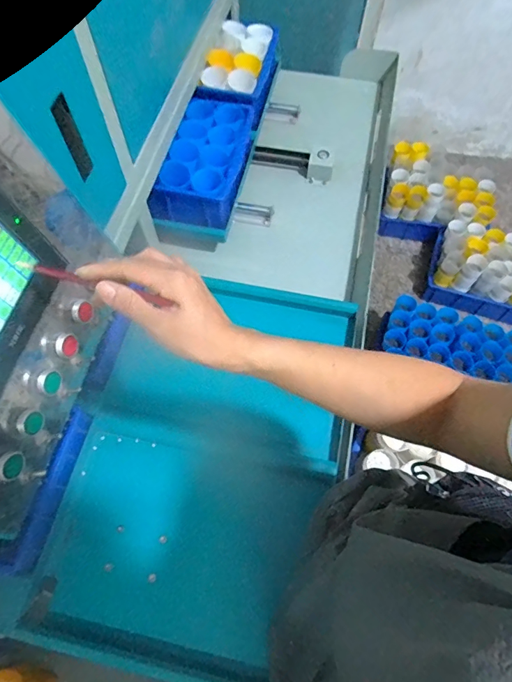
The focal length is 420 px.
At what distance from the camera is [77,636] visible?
1.880 ft

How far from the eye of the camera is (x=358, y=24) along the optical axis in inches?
49.78

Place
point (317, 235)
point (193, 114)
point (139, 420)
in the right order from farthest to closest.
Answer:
point (317, 235)
point (193, 114)
point (139, 420)

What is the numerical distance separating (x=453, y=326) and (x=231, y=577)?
0.952 meters

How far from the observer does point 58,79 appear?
1.519 ft

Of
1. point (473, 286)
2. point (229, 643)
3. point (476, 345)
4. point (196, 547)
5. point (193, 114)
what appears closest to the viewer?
point (229, 643)

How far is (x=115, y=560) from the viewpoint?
625 mm

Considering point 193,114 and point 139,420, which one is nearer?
point 139,420

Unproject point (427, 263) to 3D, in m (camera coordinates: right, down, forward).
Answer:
(0.616, -0.276, 1.513)

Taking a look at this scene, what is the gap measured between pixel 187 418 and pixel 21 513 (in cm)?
30.7

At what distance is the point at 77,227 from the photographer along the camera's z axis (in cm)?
47.8

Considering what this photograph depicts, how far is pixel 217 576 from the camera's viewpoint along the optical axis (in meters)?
0.626

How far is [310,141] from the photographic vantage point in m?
1.096

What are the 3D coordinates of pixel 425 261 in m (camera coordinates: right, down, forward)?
(0.610, -0.287, 1.516)

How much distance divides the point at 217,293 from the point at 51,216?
386 millimetres

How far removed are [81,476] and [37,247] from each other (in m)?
0.397

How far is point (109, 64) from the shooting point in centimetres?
55.9

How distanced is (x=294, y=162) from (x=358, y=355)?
77.1cm

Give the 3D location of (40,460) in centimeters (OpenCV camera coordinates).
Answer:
(-23.1, 12.8, 45.2)

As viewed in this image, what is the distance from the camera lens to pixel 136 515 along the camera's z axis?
654 mm

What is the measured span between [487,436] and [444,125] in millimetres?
1697

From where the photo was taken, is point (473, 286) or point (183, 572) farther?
point (473, 286)

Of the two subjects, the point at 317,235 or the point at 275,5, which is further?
the point at 275,5
